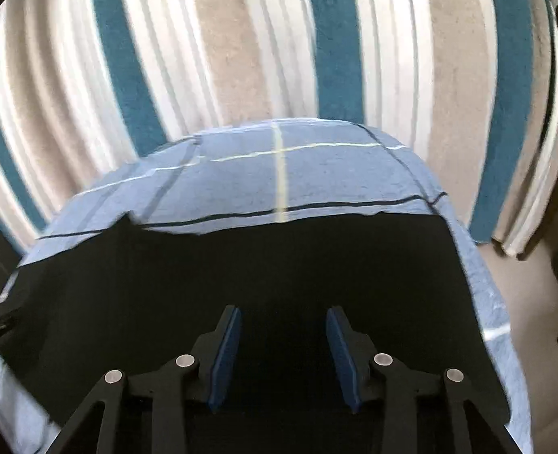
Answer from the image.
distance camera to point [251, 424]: 9 cm
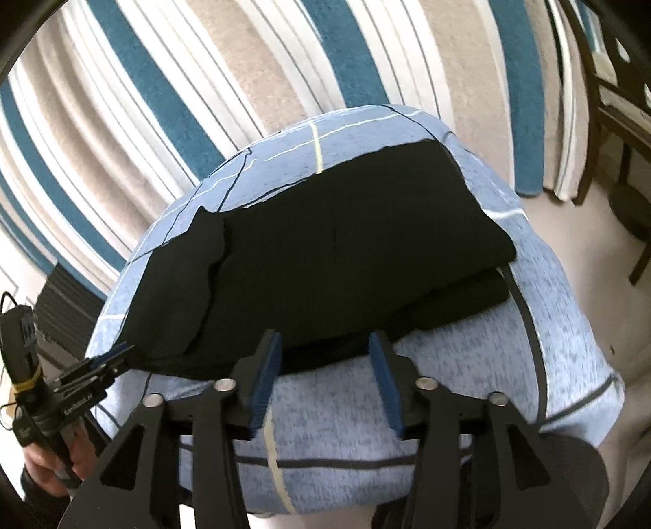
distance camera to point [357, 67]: 39 cm
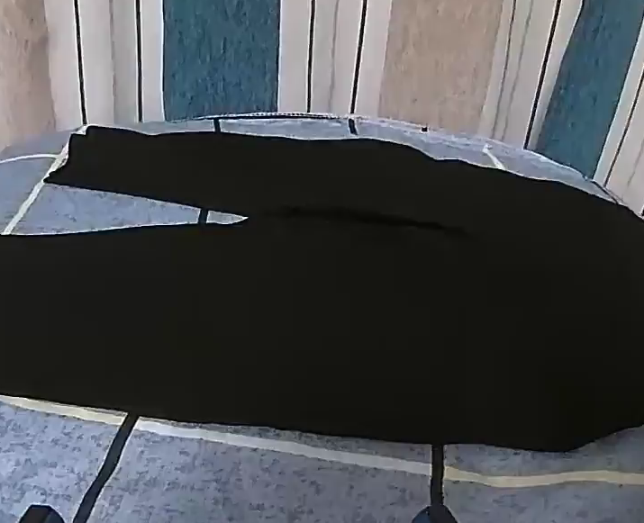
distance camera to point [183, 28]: 58 cm
